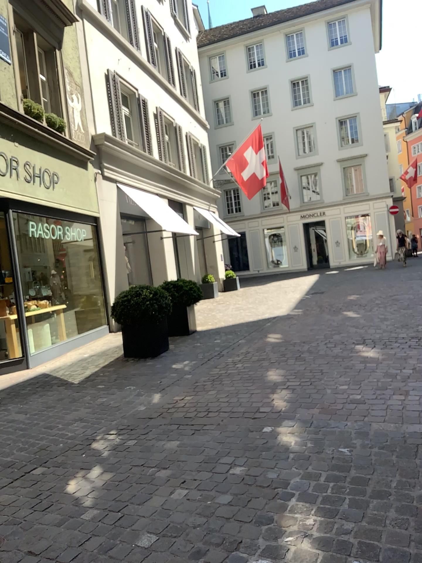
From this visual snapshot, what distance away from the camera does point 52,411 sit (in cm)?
441

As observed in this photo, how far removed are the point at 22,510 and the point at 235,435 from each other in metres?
1.42

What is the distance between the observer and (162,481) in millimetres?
2754

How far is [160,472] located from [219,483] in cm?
44

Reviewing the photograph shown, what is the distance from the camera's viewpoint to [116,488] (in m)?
2.75

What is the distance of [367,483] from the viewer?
2.45 metres

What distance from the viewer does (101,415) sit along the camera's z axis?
418cm

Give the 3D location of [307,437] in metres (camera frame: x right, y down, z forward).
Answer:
(0.64, 1.05, 3.12)

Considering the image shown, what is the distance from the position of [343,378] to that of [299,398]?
0.64m

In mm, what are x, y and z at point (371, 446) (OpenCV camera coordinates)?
(977, 1019, 2885)

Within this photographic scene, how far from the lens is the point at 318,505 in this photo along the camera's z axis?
90.0 inches

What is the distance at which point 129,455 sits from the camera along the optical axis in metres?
3.23

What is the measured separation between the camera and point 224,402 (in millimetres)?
4141

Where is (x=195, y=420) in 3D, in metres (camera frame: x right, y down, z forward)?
(-0.13, 1.12, 3.77)

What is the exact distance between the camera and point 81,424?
400 cm
